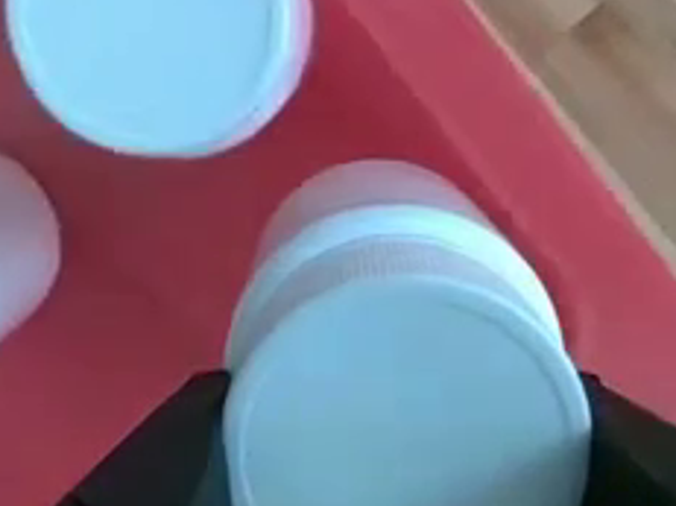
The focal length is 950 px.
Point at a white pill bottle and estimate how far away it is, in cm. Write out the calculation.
Position in the image: (408, 422)
Endpoints: (229, 391), (586, 391)
Size in pixels = 586 - 229 = 357 px
Actual size ~ 3.3 cm
Distance from the camera = focal length * actual size / size in pixels = 950 * 3.3 / 357 = 8.8 cm
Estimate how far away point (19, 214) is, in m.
0.176
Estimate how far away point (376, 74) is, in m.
0.189
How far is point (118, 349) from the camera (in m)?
0.201
